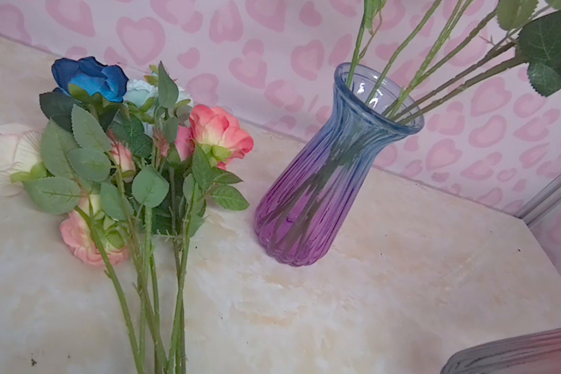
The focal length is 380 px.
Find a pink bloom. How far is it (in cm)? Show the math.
Location: (220, 135)
Opposite edges: (192, 110), (243, 156)
Apparent size = √((243 − 192)² + (156 − 110)²) = 69 px
True size ≈ 8.3 cm
Depth = focal length × true size / apparent size = 380 × 8.3 / 69 = 45.7 cm
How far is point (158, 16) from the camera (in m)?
0.58
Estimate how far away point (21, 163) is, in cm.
36.9
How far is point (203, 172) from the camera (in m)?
0.45
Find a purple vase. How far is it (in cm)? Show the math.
Location: (303, 207)
Opposite edges: (284, 263), (389, 80)
Apparent size = √((389 − 284)² + (263 − 80)²) = 211 px
True size ≈ 23.1 cm
Depth = focal length × true size / apparent size = 380 × 23.1 / 211 = 41.6 cm
